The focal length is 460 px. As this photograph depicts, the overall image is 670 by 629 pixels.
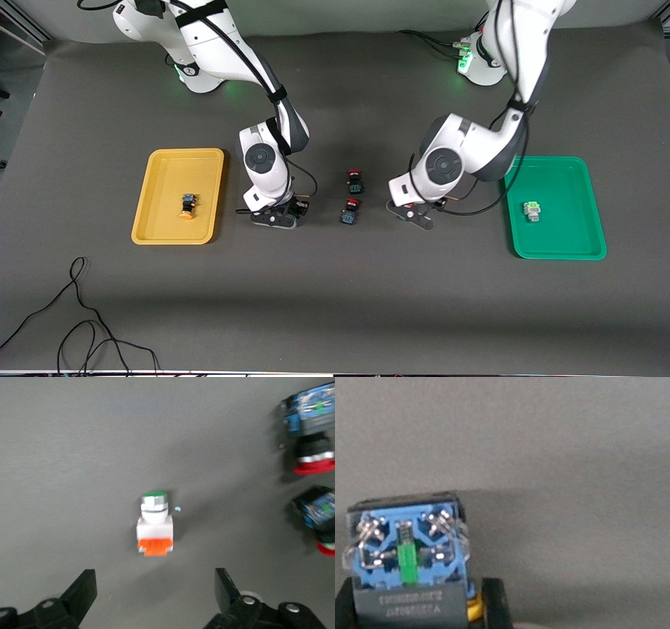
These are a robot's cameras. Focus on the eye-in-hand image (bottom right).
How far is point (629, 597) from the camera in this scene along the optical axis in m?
0.186

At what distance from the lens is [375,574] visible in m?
0.144

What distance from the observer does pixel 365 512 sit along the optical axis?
0.146m

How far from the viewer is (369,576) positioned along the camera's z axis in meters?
0.144

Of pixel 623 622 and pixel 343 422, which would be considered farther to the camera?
pixel 623 622

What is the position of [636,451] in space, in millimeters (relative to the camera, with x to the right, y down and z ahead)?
(49, -20, 176)

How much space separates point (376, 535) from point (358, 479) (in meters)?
0.035

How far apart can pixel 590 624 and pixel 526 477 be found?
0.062 m

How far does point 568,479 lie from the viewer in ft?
0.577

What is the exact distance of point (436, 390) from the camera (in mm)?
166

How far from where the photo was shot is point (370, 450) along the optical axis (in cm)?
16.8

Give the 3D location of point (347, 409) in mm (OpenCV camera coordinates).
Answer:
(-59, -35, 165)

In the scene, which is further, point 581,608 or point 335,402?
point 581,608

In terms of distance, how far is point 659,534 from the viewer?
182mm

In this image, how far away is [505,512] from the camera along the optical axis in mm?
176

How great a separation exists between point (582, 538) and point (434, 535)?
0.062 metres

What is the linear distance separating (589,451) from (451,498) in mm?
57

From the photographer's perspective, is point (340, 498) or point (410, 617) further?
point (340, 498)

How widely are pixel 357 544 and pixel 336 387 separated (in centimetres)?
6.2

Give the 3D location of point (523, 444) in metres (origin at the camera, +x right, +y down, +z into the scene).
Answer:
(0.008, -0.022, 0.172)

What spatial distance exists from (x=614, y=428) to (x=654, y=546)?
0.048 meters
